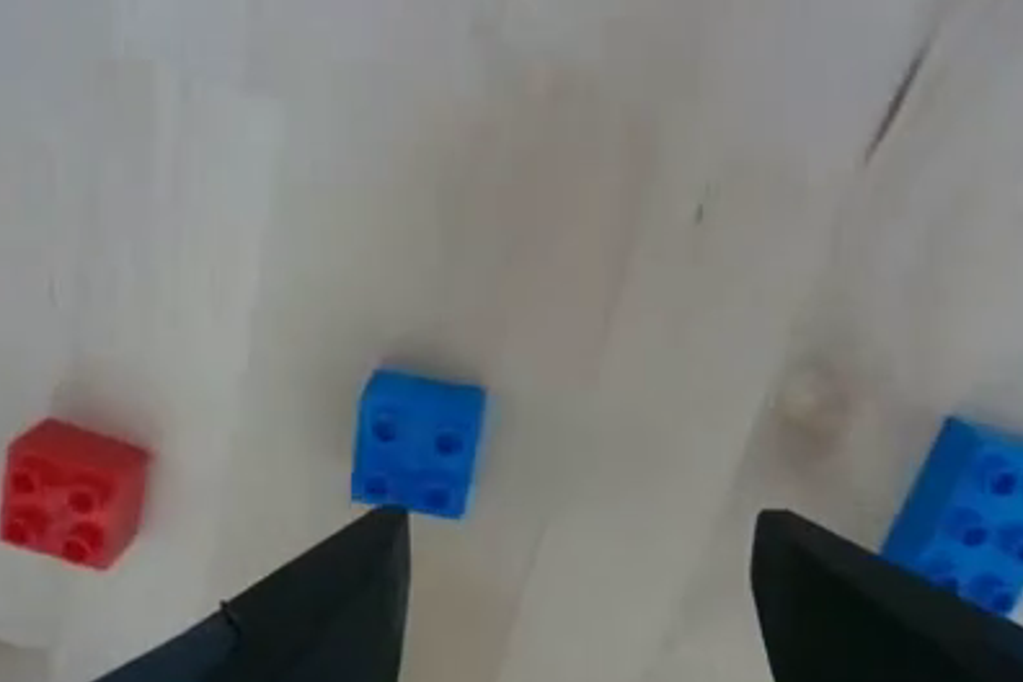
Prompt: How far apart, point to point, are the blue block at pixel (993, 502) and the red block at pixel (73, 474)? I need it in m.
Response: 0.248

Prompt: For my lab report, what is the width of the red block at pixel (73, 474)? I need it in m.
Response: 0.037

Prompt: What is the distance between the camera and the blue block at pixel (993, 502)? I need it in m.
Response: 0.222

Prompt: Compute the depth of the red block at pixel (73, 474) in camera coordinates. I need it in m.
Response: 0.226

